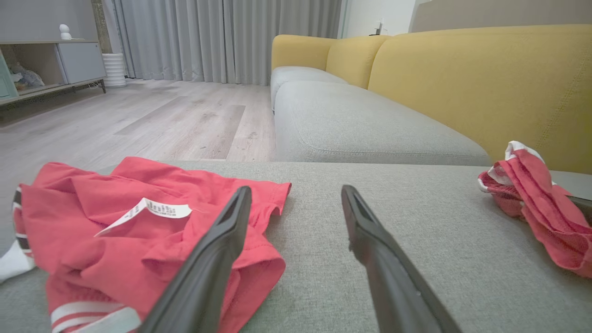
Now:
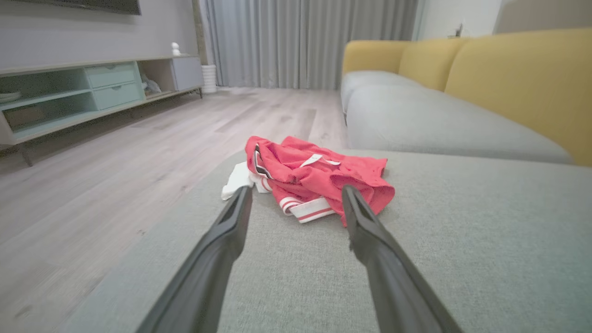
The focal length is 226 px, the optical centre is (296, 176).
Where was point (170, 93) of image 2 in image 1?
[56, 87]
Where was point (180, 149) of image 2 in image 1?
[62, 160]
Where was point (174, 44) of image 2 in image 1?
[63, 26]
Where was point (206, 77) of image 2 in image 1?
[111, 68]
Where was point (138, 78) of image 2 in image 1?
[5, 68]
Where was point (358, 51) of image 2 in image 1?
[286, 46]
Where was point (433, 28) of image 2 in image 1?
[356, 28]
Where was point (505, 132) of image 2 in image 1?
[426, 132]
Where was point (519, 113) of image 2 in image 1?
[436, 111]
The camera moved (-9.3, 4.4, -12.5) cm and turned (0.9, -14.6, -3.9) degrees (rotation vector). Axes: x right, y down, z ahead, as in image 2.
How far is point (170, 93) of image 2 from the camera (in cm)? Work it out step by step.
In image 1: (56, 87)
Lens distortion: too large to triangulate
Depth by eye: about 224.1 cm
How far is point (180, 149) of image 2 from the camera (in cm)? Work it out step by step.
In image 1: (62, 160)
Lens distortion: too large to triangulate
Depth by eye: about 141.9 cm
